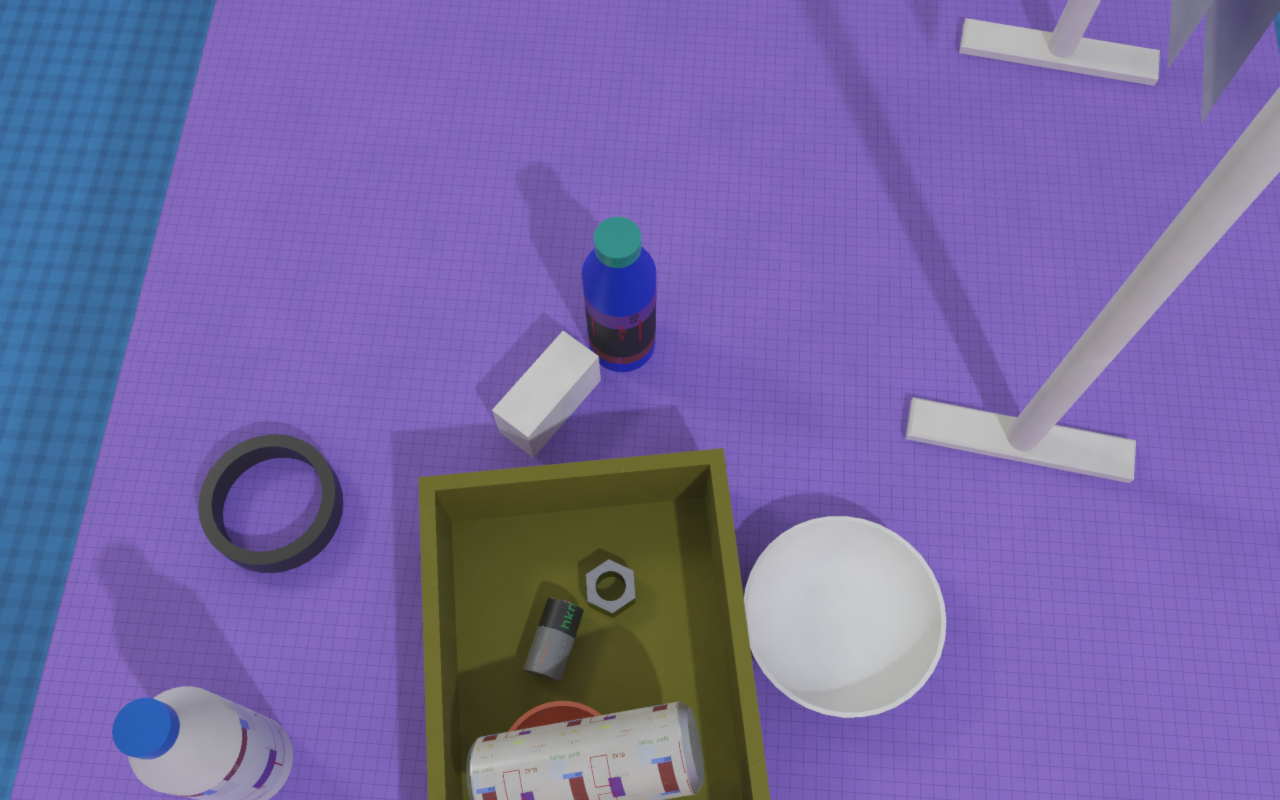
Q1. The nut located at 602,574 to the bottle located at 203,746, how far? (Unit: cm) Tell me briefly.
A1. Looks like 27.5 cm.

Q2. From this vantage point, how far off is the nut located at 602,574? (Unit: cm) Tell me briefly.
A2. 80.6 cm from the camera.

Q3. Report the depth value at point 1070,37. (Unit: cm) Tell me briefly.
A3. 94.9 cm.

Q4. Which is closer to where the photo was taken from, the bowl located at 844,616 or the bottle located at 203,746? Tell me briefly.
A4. That would be the bottle.

